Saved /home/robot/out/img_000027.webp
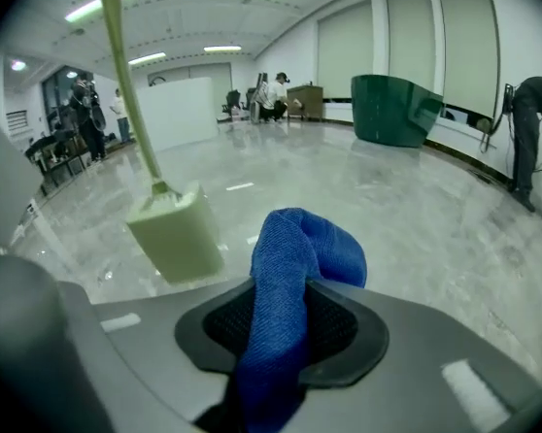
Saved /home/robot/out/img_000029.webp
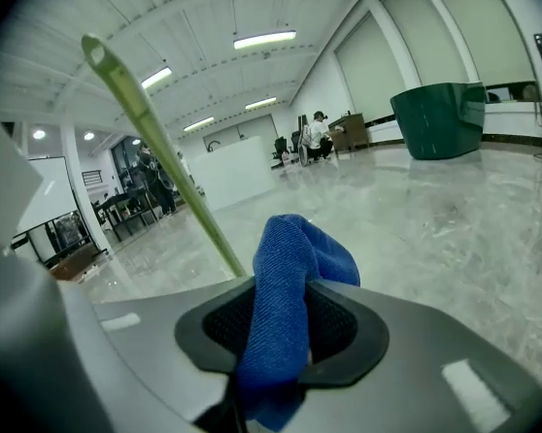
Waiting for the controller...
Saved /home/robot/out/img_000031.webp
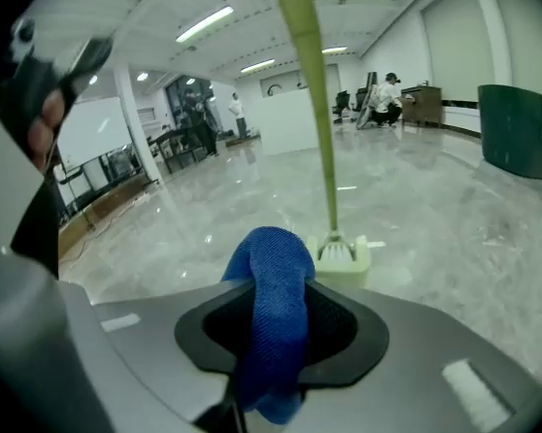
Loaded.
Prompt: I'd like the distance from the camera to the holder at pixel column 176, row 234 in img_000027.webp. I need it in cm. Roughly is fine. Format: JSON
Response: {"value_cm": 15}

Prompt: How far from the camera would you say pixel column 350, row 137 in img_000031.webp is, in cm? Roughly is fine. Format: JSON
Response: {"value_cm": 146}

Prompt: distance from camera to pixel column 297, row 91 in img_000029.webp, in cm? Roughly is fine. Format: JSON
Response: {"value_cm": 441}

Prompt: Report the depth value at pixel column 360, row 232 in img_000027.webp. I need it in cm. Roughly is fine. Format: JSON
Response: {"value_cm": 24}

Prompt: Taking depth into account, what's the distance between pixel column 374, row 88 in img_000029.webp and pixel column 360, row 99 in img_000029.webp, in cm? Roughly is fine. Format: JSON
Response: {"value_cm": 48}

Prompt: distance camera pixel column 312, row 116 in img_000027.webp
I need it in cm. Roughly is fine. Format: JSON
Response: {"value_cm": 270}

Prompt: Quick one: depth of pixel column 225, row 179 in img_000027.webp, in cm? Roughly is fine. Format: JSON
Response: {"value_cm": 45}

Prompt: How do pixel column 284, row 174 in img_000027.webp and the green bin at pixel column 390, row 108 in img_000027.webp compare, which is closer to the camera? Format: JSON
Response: {"value": "pixel column 284, row 174 in img_000027.webp"}

